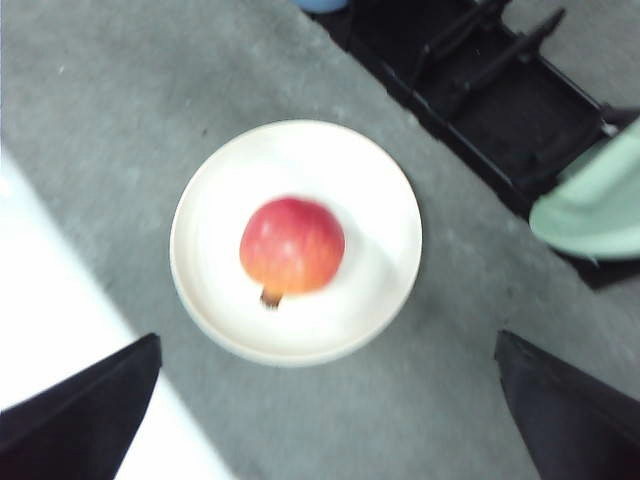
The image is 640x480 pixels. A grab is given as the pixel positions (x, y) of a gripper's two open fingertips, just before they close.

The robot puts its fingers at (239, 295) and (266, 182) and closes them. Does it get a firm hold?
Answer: No

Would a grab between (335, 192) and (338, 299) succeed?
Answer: No

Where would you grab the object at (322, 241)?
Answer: [[287, 303], [295, 192]]

